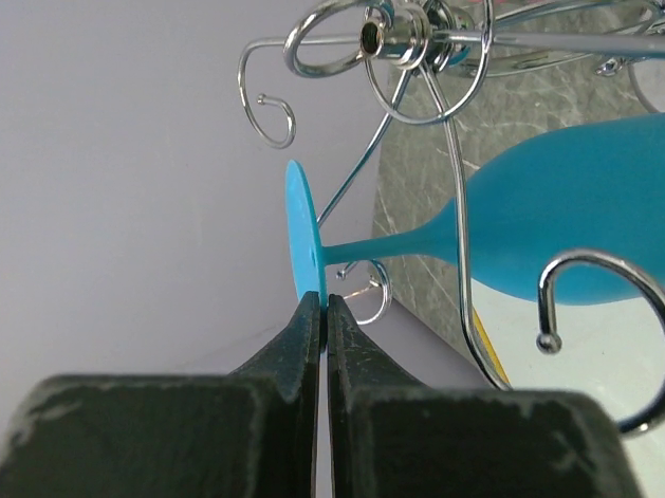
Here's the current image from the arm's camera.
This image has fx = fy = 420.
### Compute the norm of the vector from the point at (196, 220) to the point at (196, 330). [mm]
184 millimeters

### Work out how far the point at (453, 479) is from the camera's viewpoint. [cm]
2.9 centimeters

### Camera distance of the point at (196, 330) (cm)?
63.2 centimeters

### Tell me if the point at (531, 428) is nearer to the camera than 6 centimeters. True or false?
True

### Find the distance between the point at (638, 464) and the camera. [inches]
13.2 inches

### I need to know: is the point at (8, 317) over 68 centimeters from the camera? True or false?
False

